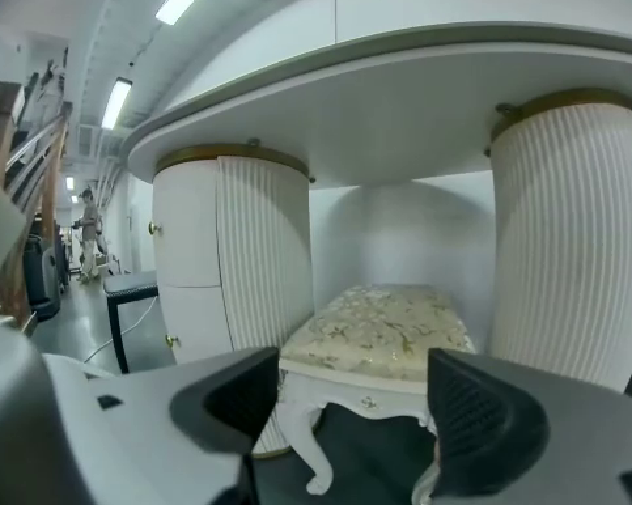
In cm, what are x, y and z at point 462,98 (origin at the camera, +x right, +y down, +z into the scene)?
(17.4, -19.4, 16.5)

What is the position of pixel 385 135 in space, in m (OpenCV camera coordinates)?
(0.114, -0.204, 0.296)

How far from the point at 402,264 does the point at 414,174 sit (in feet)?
0.966

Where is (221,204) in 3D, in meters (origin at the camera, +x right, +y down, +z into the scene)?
(-0.165, -0.082, 0.329)

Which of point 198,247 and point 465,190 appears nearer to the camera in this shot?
point 198,247

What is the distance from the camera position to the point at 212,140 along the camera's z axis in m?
0.302

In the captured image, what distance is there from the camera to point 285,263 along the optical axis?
16.11 inches

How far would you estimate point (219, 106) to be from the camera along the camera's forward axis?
0.219 m

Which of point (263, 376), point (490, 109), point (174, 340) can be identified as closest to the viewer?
point (263, 376)

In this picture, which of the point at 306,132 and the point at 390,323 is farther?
the point at 306,132

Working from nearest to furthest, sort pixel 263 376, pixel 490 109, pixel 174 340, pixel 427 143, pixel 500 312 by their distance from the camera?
pixel 263 376, pixel 490 109, pixel 500 312, pixel 427 143, pixel 174 340

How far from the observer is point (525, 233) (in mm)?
171

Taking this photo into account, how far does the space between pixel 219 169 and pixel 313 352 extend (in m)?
0.329

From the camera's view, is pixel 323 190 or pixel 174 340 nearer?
pixel 174 340

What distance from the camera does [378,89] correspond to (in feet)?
0.600

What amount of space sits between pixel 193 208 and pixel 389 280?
59.6 cm

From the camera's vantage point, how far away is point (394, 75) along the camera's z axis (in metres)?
0.155

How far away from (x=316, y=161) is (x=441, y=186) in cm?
40.4

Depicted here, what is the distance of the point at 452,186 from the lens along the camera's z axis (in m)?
0.508

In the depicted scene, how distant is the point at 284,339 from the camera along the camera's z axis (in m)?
0.407

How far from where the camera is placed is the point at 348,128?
0.283 meters

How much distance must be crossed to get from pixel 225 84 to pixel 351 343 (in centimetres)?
36.0

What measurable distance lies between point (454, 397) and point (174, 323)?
457mm
